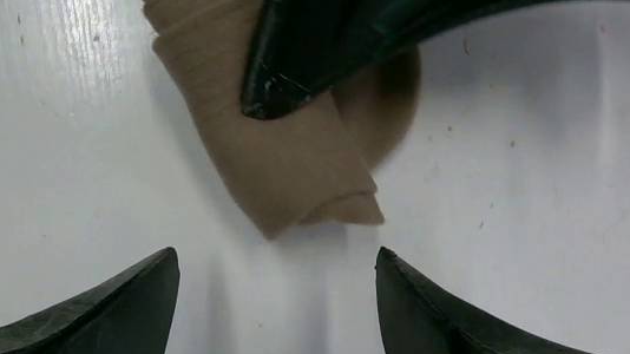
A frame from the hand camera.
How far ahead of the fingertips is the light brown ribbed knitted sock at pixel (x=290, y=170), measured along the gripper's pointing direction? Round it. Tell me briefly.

Roughly 3 cm.

